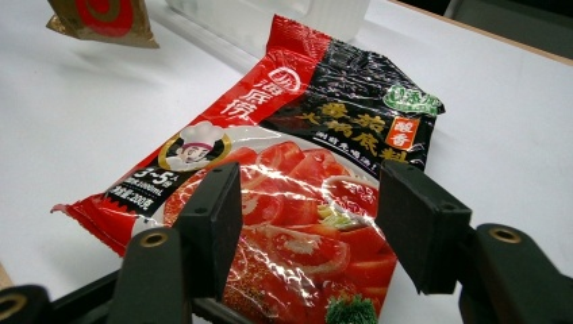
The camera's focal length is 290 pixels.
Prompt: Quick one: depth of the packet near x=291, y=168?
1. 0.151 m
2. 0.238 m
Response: 1.

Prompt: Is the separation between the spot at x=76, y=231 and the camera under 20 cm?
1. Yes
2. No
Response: 1.

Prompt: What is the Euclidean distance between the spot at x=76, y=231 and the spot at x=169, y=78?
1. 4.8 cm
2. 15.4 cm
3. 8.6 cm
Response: 2.

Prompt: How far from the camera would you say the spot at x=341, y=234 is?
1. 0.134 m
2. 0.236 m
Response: 1.

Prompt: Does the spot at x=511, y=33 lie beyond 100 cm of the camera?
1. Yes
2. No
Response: 1.

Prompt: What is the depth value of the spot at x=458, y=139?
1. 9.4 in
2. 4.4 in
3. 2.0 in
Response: 1.

